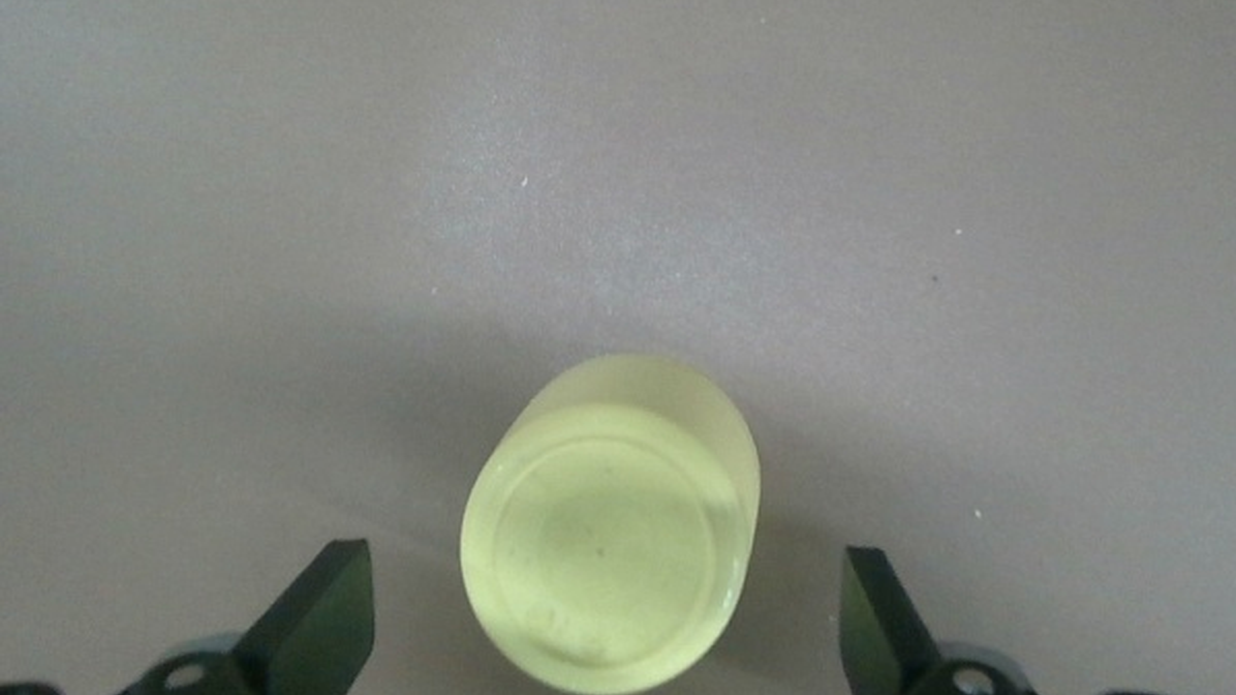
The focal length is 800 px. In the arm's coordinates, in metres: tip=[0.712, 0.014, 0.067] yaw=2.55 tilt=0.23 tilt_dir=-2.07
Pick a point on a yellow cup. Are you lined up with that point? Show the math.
Yellow cup: pixel (614, 553)
Spot straight below the gripper: (613, 567)
Gap right in the image ≈ 0.001 m
Gap up in the image ≈ 0.007 m
Image right, in the arm's axes = (cos(yaw), sin(yaw)) = (cos(2.55), sin(2.55)) = (-0.830, 0.558)
Image up, in the arm's axes = (-sin(yaw), cos(yaw)) = (-0.558, -0.830)
Move = gap right × image right + gap up × image up = 0.001 × (-0.830, 0.558) + 0.007 × (-0.558, -0.830) = (-0.005, -0.005) m
Goal = tip + move = (0.712, 0.014) + (-0.005, -0.005) = (0.707, 0.009) m
Length of the move = √((-0.005)² + (-0.005)²) = 0.007 m
Lined up (within 0.02 m)? 0.007 < 0.02, so yes
